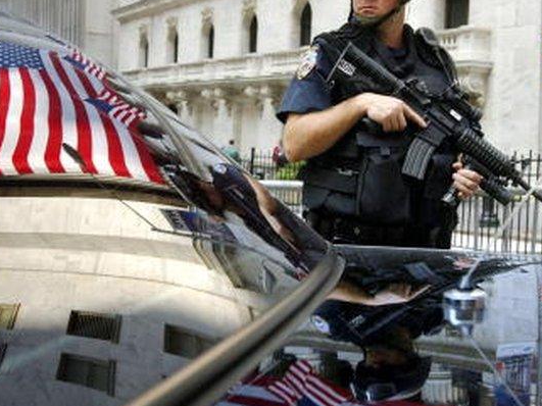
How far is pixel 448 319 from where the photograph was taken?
1.61 meters

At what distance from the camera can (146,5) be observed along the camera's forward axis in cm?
4255

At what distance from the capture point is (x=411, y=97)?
10.2 feet

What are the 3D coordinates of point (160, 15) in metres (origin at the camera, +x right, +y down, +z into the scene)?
(-5.12, -8.70, 41.87)

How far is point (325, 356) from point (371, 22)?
2.08m

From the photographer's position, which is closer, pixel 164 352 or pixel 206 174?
pixel 164 352

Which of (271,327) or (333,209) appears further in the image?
(333,209)

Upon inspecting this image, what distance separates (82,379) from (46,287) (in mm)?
130

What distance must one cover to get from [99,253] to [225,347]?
0.17 meters

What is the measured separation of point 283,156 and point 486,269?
1306 millimetres

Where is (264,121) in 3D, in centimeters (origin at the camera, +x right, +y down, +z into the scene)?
(-22, -289, 3213)

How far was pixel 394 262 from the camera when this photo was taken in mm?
2277

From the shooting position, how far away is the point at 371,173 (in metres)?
2.99

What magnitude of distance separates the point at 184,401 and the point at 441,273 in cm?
142

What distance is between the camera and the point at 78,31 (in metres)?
55.5

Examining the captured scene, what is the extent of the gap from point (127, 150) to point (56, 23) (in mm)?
63294

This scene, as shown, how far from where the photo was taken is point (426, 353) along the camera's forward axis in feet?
4.42

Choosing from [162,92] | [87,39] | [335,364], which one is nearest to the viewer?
[335,364]

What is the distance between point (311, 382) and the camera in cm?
111

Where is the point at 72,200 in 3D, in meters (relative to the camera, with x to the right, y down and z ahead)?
(-0.22, 0.00, 1.02)

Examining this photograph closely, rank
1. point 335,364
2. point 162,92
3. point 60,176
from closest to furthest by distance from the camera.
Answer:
point 60,176
point 335,364
point 162,92

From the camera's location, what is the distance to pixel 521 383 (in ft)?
4.20

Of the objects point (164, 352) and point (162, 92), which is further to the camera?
point (162, 92)
